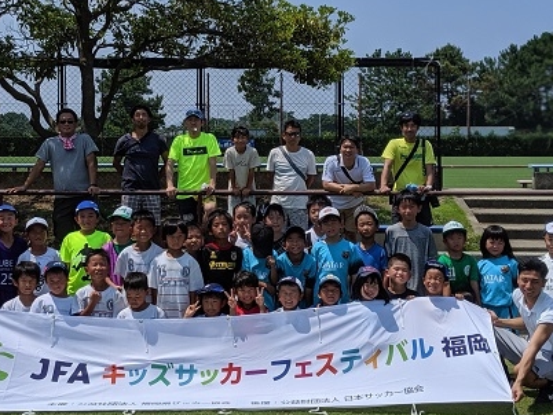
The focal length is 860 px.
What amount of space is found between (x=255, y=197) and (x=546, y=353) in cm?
405

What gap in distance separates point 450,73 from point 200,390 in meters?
11.3

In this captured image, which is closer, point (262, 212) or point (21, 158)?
point (262, 212)

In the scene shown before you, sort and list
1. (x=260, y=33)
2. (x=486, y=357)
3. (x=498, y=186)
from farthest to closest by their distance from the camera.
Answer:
(x=498, y=186) → (x=260, y=33) → (x=486, y=357)

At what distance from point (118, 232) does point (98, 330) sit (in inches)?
49.0

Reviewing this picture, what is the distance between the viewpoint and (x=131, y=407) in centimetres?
624

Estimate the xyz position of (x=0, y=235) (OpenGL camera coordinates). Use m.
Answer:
(-2.51, -0.26, -7.80)

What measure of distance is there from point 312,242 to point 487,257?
1.55 metres

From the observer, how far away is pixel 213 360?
262 inches

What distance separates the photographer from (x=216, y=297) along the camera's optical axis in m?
6.96

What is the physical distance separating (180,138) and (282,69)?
13.1 feet

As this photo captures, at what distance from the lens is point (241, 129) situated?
905cm

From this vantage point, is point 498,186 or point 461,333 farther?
point 498,186

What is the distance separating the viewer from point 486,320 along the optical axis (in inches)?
265

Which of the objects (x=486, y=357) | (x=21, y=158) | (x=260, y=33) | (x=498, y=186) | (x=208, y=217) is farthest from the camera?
(x=498, y=186)

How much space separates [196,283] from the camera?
7.18 metres

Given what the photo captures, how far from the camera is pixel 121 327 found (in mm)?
6714

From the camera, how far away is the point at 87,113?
1268 centimetres

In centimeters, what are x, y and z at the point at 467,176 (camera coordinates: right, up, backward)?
(561, 92, -2565)

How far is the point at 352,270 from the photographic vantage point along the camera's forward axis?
24.5 feet

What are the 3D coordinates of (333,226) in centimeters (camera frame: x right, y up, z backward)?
(49, -16, -751)

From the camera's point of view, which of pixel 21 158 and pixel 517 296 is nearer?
pixel 517 296

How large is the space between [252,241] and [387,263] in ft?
3.94
